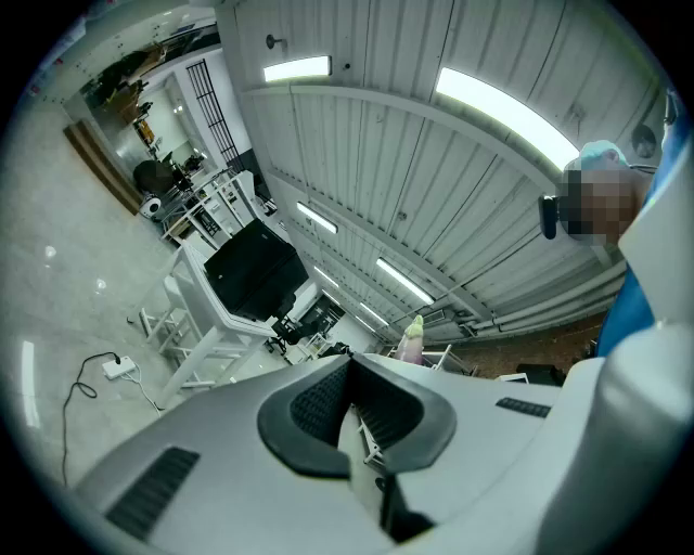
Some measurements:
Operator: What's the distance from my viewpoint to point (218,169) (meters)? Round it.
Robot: 5.37m
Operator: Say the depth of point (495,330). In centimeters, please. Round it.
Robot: 185cm
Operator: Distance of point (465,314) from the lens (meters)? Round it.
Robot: 2.71m
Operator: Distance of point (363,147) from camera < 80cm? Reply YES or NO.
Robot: NO
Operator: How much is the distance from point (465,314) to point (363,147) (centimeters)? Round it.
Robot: 329cm
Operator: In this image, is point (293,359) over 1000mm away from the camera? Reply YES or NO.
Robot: YES
